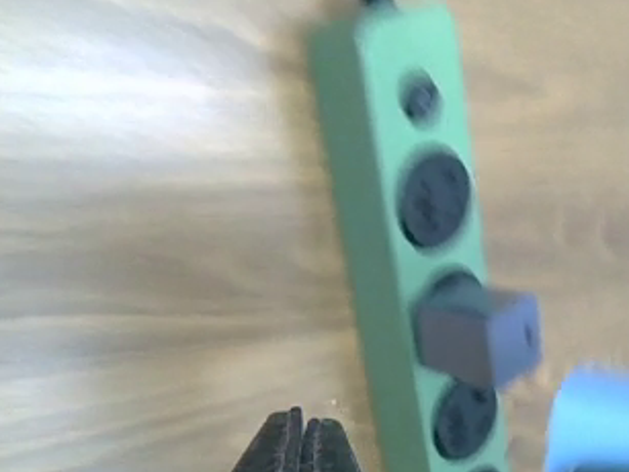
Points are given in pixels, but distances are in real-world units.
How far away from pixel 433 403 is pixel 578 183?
0.154 meters

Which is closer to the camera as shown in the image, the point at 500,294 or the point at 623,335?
the point at 500,294

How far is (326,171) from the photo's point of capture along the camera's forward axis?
0.297 meters

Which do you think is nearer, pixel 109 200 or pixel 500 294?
pixel 109 200

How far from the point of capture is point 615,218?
0.420 metres

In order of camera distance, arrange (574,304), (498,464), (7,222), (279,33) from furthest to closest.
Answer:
(574,304), (498,464), (279,33), (7,222)

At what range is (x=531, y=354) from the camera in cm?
27.7

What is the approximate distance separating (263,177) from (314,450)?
170mm

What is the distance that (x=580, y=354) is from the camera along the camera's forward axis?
41.3 cm

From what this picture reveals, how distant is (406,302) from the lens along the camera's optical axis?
0.288 meters

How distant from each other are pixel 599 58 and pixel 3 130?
286 mm

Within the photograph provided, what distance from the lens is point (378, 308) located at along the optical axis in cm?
30.0

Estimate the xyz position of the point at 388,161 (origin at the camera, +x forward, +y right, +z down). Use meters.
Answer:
(0.276, 0.025, -0.024)

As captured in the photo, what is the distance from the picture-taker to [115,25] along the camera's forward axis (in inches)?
9.61

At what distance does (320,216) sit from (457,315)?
0.205ft

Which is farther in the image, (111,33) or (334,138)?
(334,138)

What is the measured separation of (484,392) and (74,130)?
18.4 cm

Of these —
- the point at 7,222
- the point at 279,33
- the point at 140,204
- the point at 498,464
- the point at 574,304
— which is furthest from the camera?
the point at 574,304

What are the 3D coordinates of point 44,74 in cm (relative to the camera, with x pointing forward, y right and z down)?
(23.2, -7.5, -4.4)

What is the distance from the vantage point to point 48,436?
23.9cm

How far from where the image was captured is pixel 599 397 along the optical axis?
0.204 meters

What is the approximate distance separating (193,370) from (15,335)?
0.061 metres

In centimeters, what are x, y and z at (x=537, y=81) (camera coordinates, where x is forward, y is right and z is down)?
(36.8, 10.0, -6.8)
